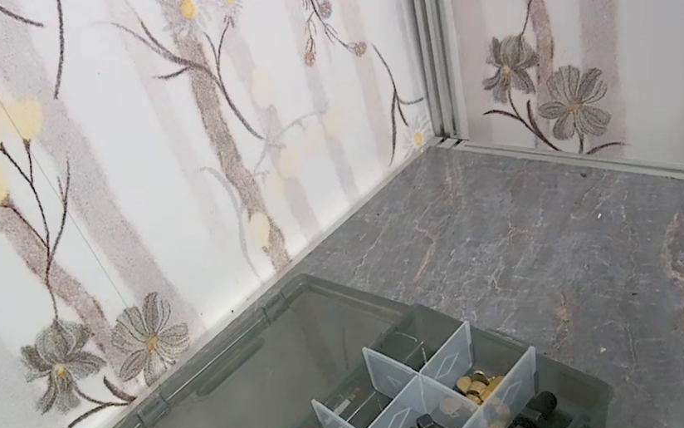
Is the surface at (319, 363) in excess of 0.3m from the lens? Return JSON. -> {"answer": true}
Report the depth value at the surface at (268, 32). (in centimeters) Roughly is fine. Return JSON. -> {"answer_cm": 75}
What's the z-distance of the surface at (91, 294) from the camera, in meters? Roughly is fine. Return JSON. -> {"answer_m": 0.61}
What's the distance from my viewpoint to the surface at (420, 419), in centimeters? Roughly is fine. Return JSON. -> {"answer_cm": 48}
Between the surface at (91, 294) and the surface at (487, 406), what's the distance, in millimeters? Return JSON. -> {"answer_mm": 446}
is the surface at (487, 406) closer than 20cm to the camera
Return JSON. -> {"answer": false}
